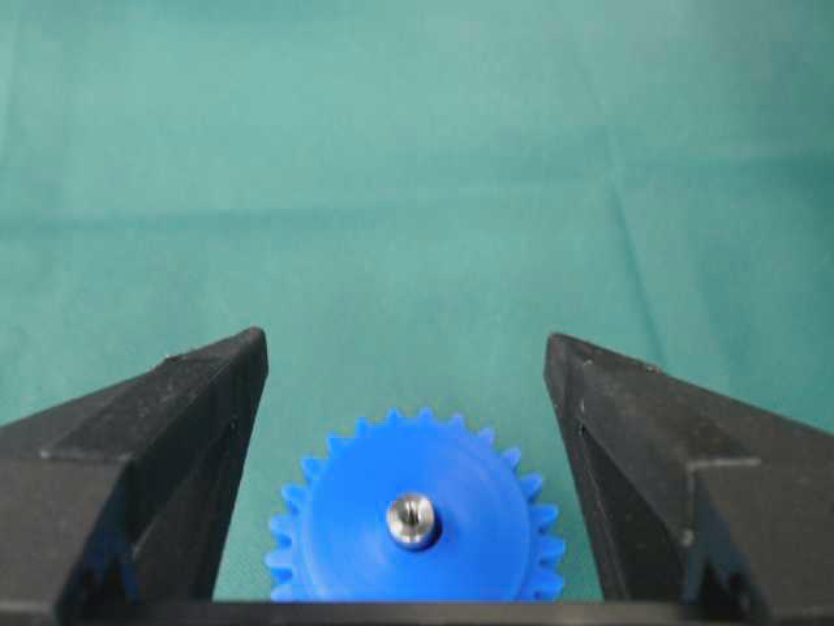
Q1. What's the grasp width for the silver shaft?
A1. roughly 12 millimeters

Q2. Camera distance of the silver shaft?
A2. roughly 207 millimeters

